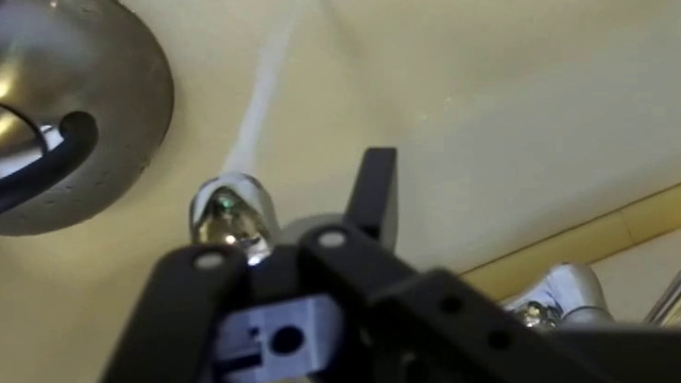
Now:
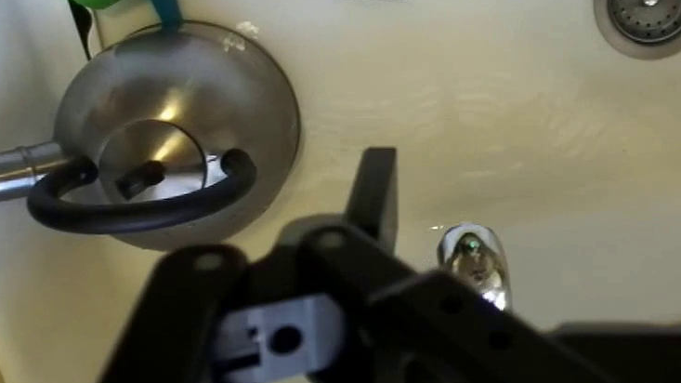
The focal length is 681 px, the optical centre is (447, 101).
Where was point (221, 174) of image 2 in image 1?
[58, 143]
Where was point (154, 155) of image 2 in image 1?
out of view
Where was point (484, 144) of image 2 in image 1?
[378, 43]
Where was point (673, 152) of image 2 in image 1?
[586, 10]
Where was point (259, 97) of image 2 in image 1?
[100, 46]
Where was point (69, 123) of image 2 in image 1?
out of view
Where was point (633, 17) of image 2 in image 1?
out of view
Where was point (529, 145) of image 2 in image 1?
[427, 34]
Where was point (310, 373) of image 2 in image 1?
on the gripper
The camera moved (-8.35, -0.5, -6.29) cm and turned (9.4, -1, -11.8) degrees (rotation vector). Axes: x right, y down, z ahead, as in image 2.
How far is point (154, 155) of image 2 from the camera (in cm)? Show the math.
Match in image 1: out of view, so can't triangulate
Depth: about 49.9 cm
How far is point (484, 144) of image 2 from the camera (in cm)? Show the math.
Match in image 1: (378, 43)
Lens distortion: small
With the camera's turn undone = (378, 43) rotated by (-9.4, 1, 11.8) degrees = (392, 143)
Disparity in x = 392 - 484 = -92 px
Pixels from centre = 392 - 447 = -55 px
Depth = (focal length * move right - pixels from centre * move ahead) / disparity = (681 * (-8.35) - (-55) * (-6.29)) / (-92) = (-5686.35 - 345.95) / (-92) = -6032.3 / (-92) = 65.6 cm
